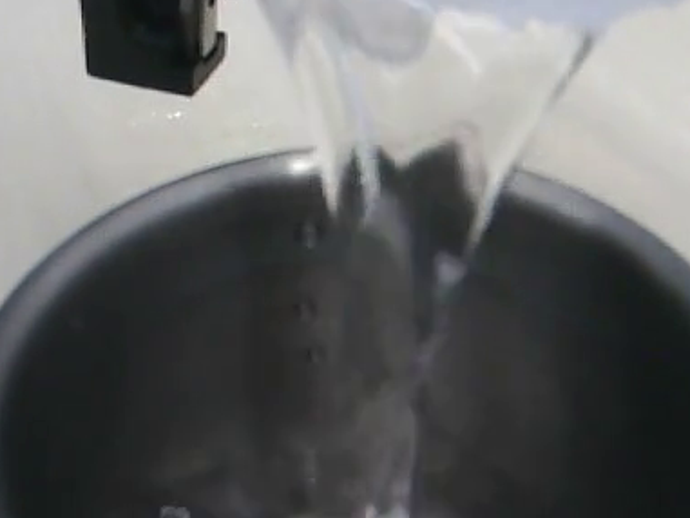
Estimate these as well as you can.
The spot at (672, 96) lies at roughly 339 mm from the camera.
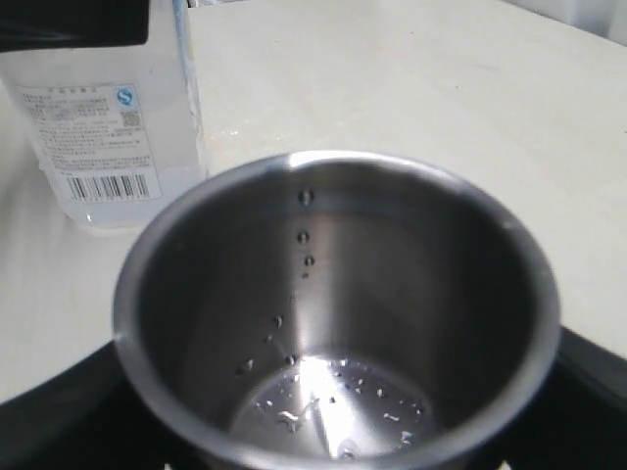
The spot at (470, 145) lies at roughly 315 mm from the camera.
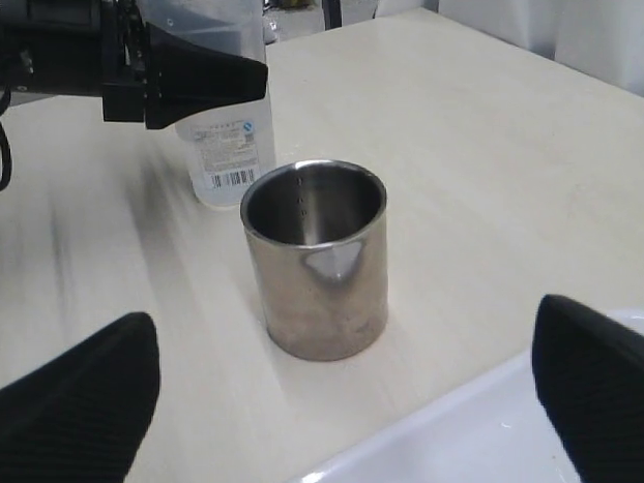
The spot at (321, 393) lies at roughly 285 mm from the camera.
